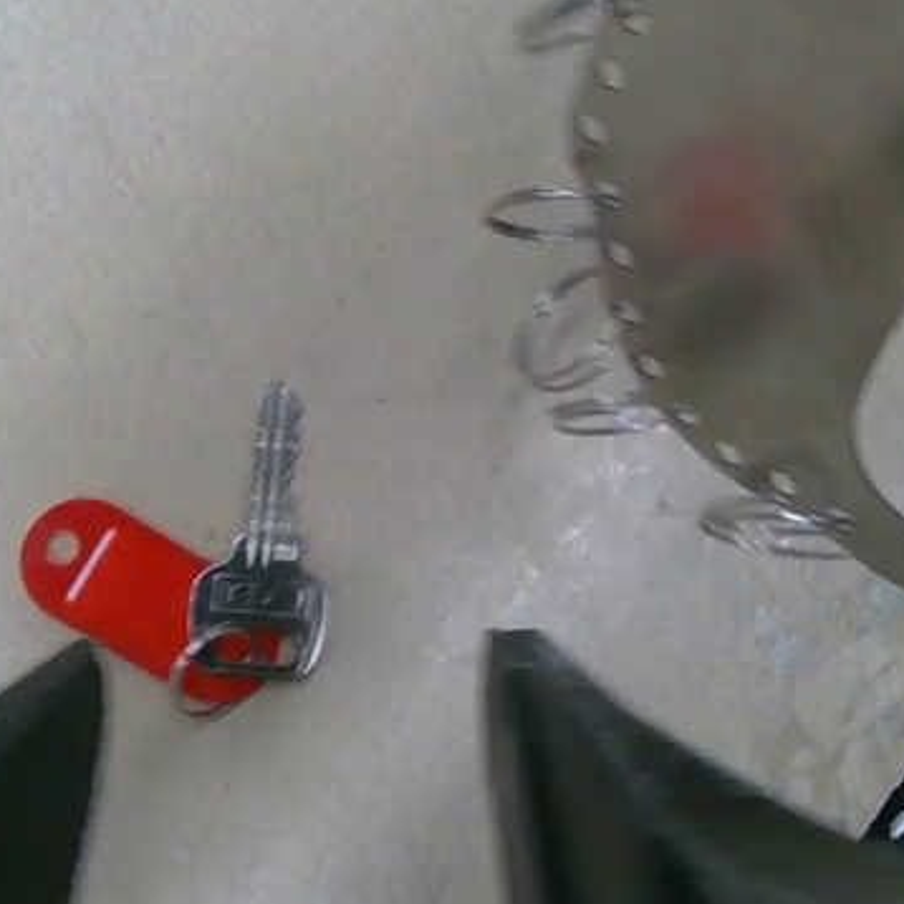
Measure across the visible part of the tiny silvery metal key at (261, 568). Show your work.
Physical size ≈ 5.3 cm
Edges: (252, 674), (279, 383)
Size in the image = √((279 - 252)² + (674 - 383)²) = 292 px
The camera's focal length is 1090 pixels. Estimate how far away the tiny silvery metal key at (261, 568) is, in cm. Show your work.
Depth = focal length · physical size / size in the image = 1090 · 5.3 / 292 = 19.8 cm
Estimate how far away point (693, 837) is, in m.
0.082
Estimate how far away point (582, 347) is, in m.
0.211
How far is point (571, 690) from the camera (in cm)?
12.2
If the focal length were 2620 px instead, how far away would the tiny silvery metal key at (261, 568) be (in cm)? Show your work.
Depth = focal length · physical size / size in the image = 2620 · 5.3 / 292 = 47.6 cm
